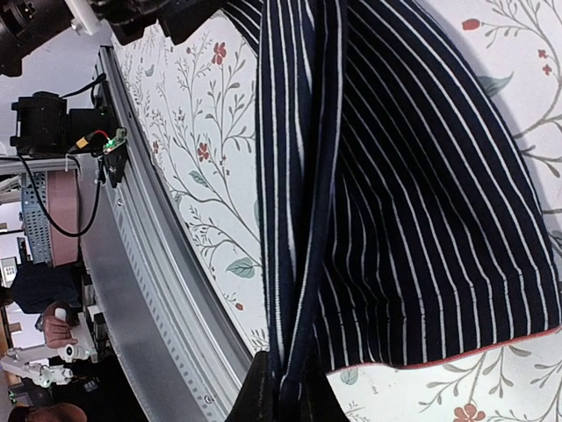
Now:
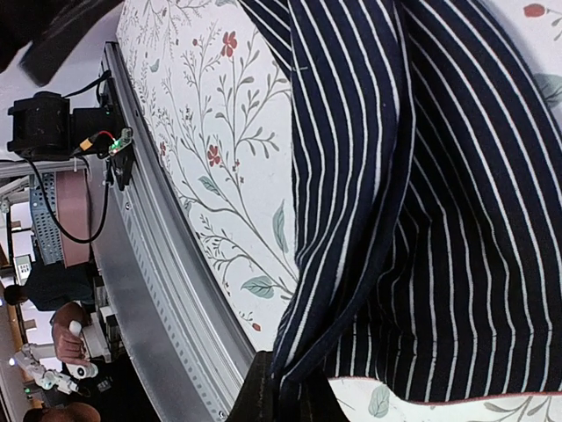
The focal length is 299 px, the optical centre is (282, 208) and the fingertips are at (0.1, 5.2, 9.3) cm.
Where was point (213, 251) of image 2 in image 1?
[201, 239]
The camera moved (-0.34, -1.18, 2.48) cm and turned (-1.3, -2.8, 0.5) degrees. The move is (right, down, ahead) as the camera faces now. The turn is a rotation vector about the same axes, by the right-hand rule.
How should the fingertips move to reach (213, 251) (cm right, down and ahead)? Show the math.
In image 1: (201, 239)
Lens distortion: small
Corrected for the turn = (201, 239) rotated by (1.3, 2.8, -0.5) degrees = (217, 232)
Disparity in y = 232 − 251 = -19 px
Pixels from centre = 232 − 208 = 24 px
Depth = (focal length × move down − pixels from centre × move ahead) / disparity = (299 × (-1.18) − 24 × 2.48) / (-19) = (-352.82 − 59.52) / (-19) = -412.34 / (-19) = 21.7 cm
Right of the camera = (x − centre x) × depth / focal length = (213 − 282) × 21.7 / 299 = -5.0 cm
Down from the camera = (y − centre y) × depth / focal length = (251 − 208) × 21.7 / 299 = 3.1 cm
Offset = (right, down, depth) − fingertips = (-5.0, 3.1, 21.7) − (0.1, 5.2, 9.3) = (-5.1, -2.1, 12.4) cm
Between the fingers? no
